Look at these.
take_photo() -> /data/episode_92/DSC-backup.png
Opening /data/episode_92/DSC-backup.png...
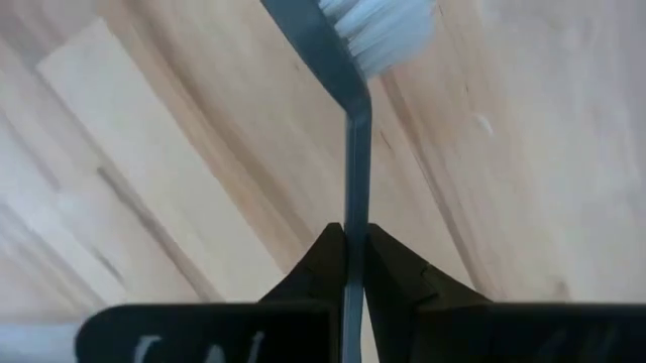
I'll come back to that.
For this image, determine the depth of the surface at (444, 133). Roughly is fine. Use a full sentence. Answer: From the viewpoint of this photo, the surface at (444, 133) is 15 cm away.
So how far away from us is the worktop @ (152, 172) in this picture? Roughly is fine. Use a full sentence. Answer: The distance between the lens and the worktop @ (152, 172) is 17 cm.
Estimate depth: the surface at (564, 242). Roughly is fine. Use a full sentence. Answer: The estimated depth of the surface at (564, 242) from the camera is 17 cm.
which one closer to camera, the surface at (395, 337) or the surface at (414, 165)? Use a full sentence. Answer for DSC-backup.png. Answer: For the surface at (395, 337) versus the surface at (414, 165), closer to the camera is the surface at (395, 337).
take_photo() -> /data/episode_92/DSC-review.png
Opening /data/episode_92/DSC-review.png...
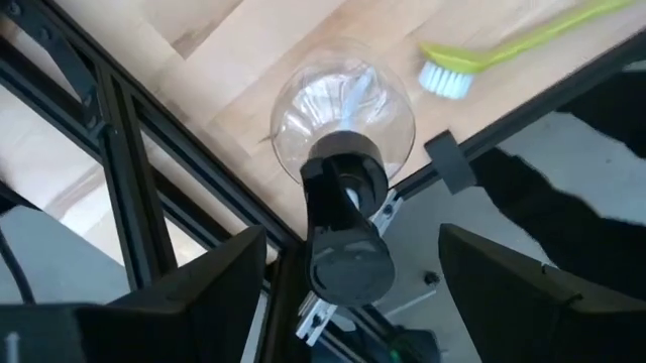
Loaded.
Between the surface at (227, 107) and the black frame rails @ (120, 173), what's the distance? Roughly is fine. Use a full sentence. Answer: The direct distance between the surface at (227, 107) and the black frame rails @ (120, 173) works out to 10 cm.
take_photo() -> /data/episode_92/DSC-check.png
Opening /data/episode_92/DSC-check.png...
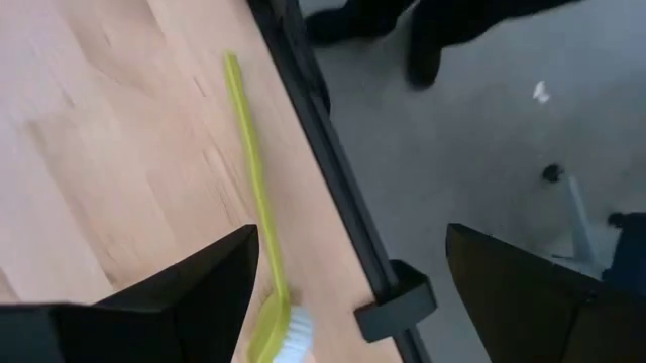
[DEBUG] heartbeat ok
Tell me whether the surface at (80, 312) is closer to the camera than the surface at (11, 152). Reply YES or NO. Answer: YES
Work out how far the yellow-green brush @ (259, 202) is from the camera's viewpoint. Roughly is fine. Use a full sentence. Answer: Measured from the camera, the yellow-green brush @ (259, 202) is 20 cm away.
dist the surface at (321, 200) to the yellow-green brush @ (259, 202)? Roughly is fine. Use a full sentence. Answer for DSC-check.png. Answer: A straight line from the surface at (321, 200) to the yellow-green brush @ (259, 202) would be 5 cm long.
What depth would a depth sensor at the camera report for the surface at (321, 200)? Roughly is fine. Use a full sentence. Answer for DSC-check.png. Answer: The surface at (321, 200) has a depth from the camera of 23 cm.
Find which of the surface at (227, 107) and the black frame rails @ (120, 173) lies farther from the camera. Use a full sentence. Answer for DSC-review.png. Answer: Seen from the camera, of the surface at (227, 107) and the black frame rails @ (120, 173) the further one is the surface at (227, 107).
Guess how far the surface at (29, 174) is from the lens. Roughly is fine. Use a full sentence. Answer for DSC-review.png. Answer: The camera's distance to the surface at (29, 174) comes out to 31 cm.
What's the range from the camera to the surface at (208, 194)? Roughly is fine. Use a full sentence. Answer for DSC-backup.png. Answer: Looking through the camera, the surface at (208, 194) is about 17 cm away.
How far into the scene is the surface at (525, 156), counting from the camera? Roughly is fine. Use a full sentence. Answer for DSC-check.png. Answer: In camera coordinates, the surface at (525, 156) has a depth of 121 cm.
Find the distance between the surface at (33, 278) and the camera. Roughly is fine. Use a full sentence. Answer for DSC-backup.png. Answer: Looking through the camera, the surface at (33, 278) is about 20 cm away.
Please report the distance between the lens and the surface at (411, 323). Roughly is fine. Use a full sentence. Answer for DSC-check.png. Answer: The range from the camera to the surface at (411, 323) is 24 cm.
